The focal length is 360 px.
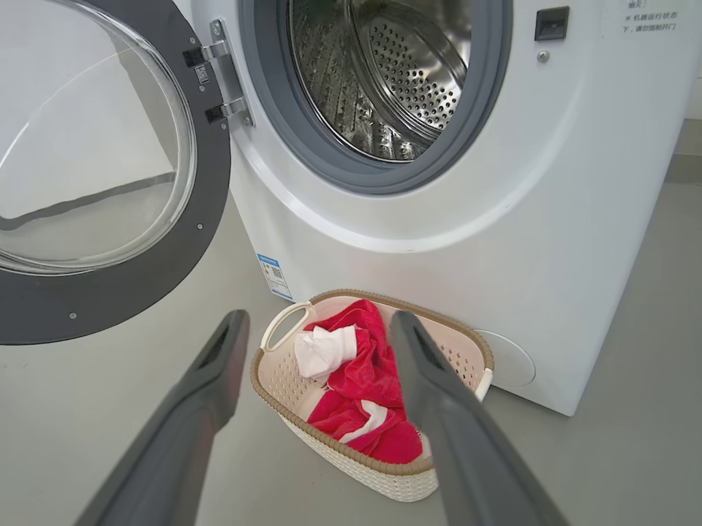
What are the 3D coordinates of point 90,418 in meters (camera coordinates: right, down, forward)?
(-0.533, 0.317, 0.646)

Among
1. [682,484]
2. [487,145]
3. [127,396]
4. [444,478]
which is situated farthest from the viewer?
[127,396]

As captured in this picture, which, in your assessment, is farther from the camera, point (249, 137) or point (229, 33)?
point (249, 137)

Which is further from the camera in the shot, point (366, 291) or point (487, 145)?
point (366, 291)

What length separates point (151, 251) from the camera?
517 millimetres

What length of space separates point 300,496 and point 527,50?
58.2 cm

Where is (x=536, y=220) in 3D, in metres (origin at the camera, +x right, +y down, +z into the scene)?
(0.183, -0.041, 0.382)

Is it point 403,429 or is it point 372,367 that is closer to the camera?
point 403,429

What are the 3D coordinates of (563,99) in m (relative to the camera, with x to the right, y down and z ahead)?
(0.177, -0.137, 0.329)

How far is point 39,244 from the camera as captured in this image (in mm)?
411

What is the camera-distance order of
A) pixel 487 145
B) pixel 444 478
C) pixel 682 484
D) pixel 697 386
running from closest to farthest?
pixel 444 478 < pixel 487 145 < pixel 682 484 < pixel 697 386

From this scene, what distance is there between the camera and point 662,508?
42.3 centimetres

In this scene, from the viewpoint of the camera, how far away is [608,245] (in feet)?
1.171

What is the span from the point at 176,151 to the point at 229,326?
19.62 inches

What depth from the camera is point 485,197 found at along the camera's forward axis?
0.416 m

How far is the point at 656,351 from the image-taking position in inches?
23.55

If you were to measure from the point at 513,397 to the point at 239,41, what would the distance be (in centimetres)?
66.0

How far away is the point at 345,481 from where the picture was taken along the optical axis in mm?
493

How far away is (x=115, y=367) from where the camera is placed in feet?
2.477

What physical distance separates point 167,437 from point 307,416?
546 millimetres

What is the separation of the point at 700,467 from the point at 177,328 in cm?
95.2

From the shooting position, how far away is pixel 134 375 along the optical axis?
2.380ft

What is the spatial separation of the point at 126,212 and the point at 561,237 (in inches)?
21.09
